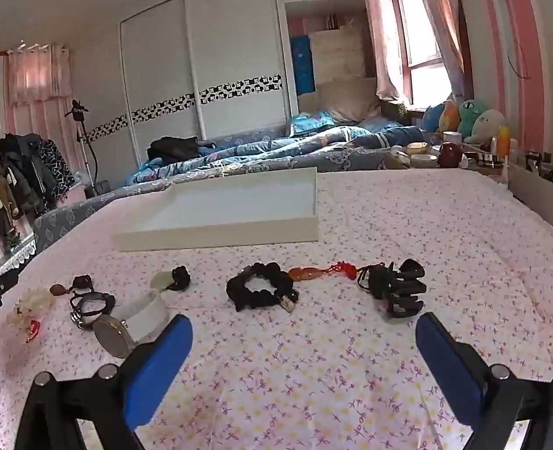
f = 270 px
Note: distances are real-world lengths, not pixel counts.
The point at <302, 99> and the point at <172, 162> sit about one hundred forty-nine centimetres from each other.
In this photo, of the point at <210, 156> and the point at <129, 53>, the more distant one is the point at <129, 53>.
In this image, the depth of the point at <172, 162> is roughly two hundred thirty-one centimetres.
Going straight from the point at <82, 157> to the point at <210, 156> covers two hundred forty-five centimetres.
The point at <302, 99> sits two hundred sixty-eight centimetres from the camera.
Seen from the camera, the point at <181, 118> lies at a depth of two hundred eighty-one centimetres.
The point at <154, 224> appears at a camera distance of forty-eight centimetres.
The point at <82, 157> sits two hundred eighty-six centimetres from the camera.
